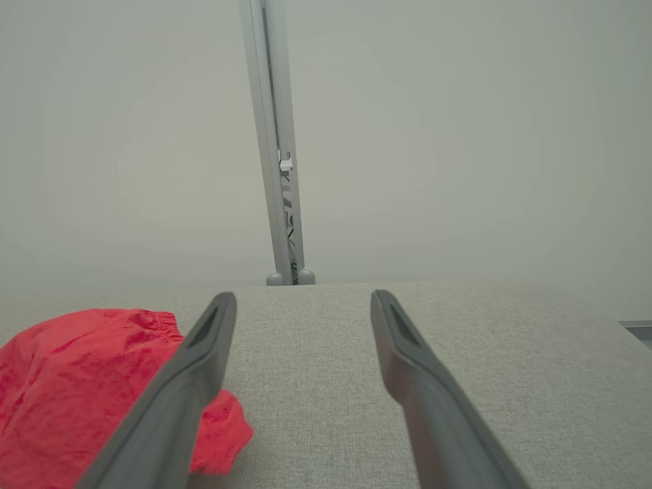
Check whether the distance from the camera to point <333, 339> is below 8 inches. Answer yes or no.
No

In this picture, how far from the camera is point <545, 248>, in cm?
Approximately 74.2 centimeters.

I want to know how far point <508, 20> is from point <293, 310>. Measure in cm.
I get 59.6 centimeters.

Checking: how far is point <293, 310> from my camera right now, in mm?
The camera is 397 millimeters from point <293, 310>.

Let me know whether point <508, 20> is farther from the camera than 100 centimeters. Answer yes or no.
No

